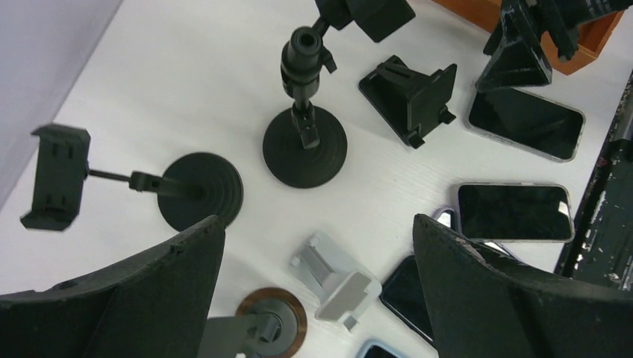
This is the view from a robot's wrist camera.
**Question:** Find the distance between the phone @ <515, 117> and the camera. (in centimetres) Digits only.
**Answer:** 43.1

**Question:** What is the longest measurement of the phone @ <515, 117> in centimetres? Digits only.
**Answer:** 14.8

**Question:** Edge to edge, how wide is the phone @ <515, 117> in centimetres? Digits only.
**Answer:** 7.6

